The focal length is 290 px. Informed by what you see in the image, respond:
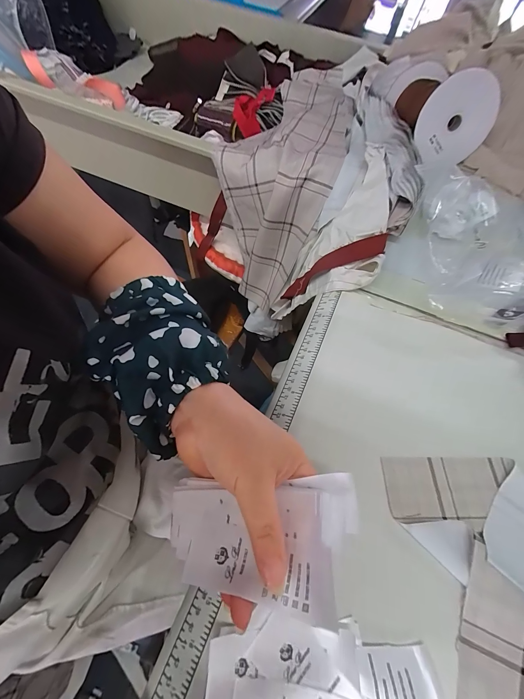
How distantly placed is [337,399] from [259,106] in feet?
2.13

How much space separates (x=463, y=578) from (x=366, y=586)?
7.5 centimetres

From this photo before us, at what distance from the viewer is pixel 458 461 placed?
26.7cm

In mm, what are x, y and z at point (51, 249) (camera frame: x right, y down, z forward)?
(-162, -77, 224)

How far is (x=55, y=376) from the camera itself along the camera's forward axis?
7.90 inches

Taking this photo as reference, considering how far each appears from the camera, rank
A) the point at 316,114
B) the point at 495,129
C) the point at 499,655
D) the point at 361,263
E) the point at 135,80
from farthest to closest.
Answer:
the point at 135,80 > the point at 316,114 > the point at 495,129 > the point at 361,263 > the point at 499,655

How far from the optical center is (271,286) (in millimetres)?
540

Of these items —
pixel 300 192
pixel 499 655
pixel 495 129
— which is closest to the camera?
pixel 499 655

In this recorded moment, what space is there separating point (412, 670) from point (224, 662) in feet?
0.41

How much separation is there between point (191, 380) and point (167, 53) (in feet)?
3.24

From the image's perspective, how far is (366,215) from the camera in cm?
35.7

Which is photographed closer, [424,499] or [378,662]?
[378,662]

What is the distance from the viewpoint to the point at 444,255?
0.38 meters

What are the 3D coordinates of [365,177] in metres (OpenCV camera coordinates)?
(0.138, -0.228, 0.386)

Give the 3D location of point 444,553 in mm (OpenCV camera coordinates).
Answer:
(144, 161, 230)

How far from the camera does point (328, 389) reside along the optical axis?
29.3cm

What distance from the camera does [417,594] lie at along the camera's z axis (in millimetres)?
220

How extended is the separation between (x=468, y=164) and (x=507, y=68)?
0.17 m

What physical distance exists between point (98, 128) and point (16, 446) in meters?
0.57

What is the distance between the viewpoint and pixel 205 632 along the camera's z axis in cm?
20.6

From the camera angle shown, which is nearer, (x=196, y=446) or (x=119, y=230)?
(x=196, y=446)

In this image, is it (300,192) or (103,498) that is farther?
(300,192)

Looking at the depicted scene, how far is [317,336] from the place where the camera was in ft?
1.08
